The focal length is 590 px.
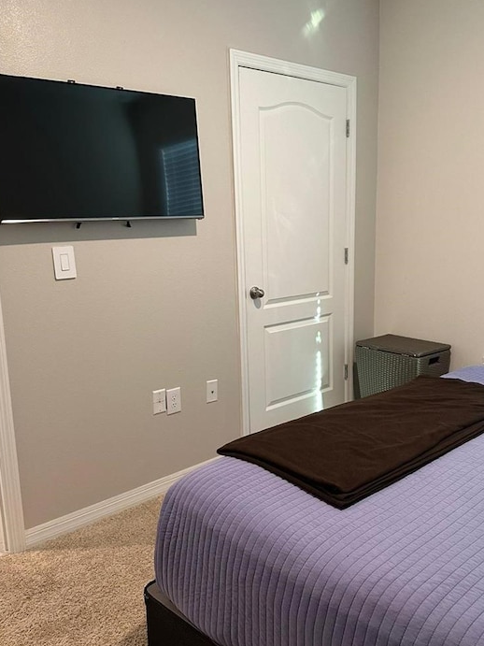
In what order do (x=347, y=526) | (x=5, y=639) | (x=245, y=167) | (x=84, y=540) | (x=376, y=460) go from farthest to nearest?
(x=245, y=167), (x=84, y=540), (x=5, y=639), (x=376, y=460), (x=347, y=526)

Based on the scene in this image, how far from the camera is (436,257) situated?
3483 millimetres

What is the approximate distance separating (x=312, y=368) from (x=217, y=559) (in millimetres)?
2131

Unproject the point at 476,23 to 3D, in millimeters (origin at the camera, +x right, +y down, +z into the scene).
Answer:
(1242, -1585, 3121)

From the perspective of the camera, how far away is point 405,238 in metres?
3.64

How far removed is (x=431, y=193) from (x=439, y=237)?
263 mm

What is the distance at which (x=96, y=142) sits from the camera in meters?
2.40

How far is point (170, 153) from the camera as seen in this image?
2649 millimetres

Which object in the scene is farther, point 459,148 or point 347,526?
point 459,148

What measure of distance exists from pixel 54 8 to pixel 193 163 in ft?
2.65

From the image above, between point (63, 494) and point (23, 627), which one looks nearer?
point (23, 627)

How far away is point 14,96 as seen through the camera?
2.17 metres

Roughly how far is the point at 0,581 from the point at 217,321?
4.82ft

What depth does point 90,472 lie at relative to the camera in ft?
8.64

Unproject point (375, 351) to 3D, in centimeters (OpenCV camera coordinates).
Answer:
(80, 17, 352)

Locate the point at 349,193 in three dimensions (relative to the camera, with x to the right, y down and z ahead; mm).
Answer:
(656, -782, 3580)

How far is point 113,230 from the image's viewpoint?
101 inches

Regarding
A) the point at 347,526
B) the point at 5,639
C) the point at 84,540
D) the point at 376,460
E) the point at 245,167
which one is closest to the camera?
the point at 347,526

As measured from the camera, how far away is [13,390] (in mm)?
2354

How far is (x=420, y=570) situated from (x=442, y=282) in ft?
8.33

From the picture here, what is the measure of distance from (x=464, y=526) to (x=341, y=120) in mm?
2684

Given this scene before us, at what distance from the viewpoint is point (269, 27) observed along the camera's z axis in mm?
3008

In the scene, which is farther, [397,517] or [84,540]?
[84,540]
